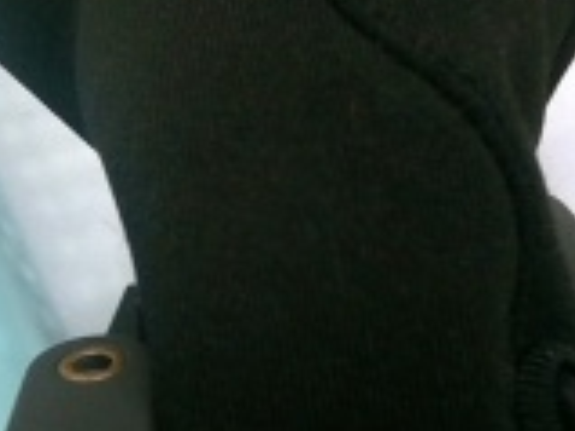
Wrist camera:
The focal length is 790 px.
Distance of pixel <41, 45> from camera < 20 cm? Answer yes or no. yes
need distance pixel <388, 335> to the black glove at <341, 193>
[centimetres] 1.3 cm
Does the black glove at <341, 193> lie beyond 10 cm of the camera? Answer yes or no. no
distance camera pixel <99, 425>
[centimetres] 7.0 cm
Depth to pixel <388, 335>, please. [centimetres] 6.7 cm
